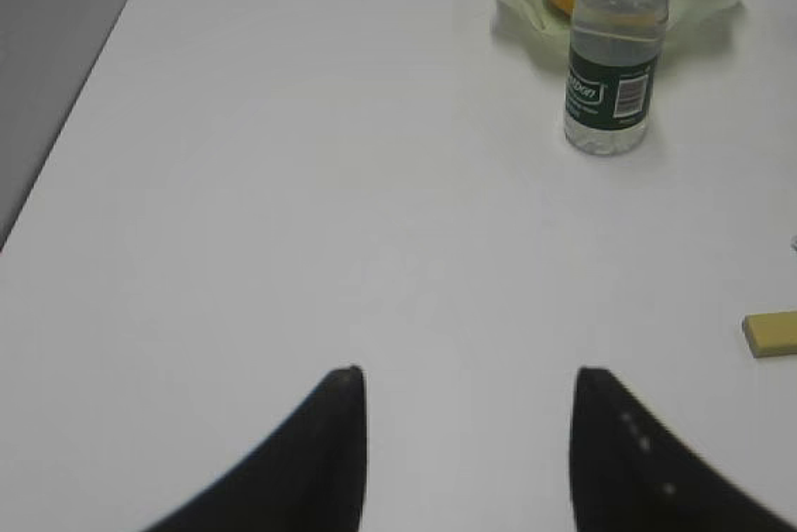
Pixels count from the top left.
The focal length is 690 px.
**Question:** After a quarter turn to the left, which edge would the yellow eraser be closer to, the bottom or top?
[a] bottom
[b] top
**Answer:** b

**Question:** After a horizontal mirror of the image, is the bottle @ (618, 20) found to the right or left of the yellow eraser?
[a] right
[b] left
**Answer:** a

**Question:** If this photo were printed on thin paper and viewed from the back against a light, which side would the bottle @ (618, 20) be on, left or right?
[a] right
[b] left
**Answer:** b

